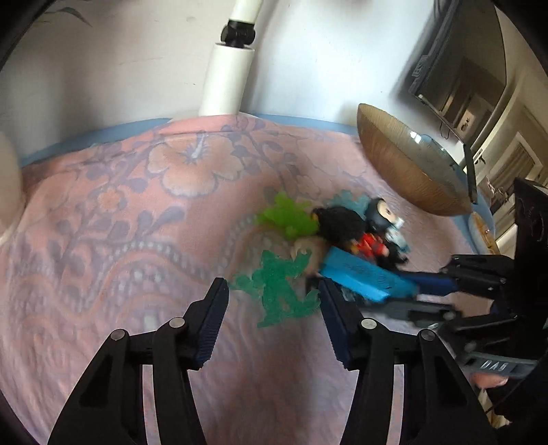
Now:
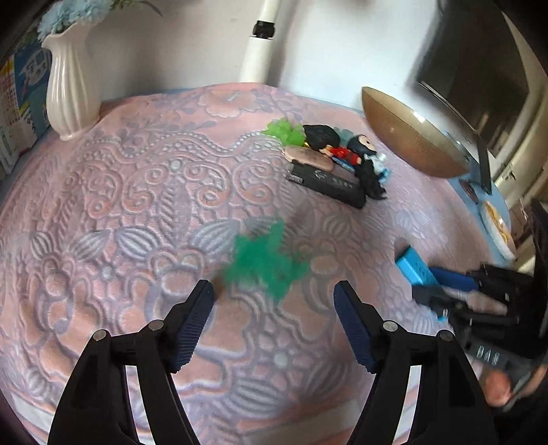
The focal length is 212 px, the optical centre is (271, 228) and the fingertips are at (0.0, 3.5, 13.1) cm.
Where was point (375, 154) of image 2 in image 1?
[395, 225]
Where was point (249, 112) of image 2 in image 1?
[230, 181]
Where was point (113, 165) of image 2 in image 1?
[64, 330]
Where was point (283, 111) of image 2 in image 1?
[273, 166]
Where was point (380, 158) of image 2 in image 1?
[397, 225]
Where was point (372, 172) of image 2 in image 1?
[397, 257]
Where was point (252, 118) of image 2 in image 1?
[235, 194]
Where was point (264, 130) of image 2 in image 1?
[257, 215]
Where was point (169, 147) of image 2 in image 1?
[127, 281]
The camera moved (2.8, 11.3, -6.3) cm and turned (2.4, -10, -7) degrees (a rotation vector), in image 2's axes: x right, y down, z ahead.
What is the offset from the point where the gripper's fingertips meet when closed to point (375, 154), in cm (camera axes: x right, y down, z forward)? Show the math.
Match in image 1: (395, 225)
Lens distortion: too large to triangulate
Depth by eye ≈ 22.9 cm
Right of the camera ≈ 12.9 cm
Down from the camera ≈ -9.2 cm
From the fingertips = (right, down, depth) - fingertips = (12.9, -9.2, 22.9) - (0.0, 3.5, 13.1) = (12.9, -12.7, 9.8) cm
Would closing now pinch that exact spot? no
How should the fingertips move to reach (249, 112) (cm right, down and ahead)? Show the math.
Match in image 1: (230, 181)
Lens distortion: too large to triangulate
Depth by eye ≈ 23.8 cm
Right of the camera ≈ -2.8 cm
Down from the camera ≈ -14.7 cm
From the fingertips = (right, down, depth) - fingertips = (-2.8, -14.7, 23.8) - (0.0, 3.5, 13.1) = (-2.8, -18.2, 10.7) cm
Would closing now pinch that exact spot? no
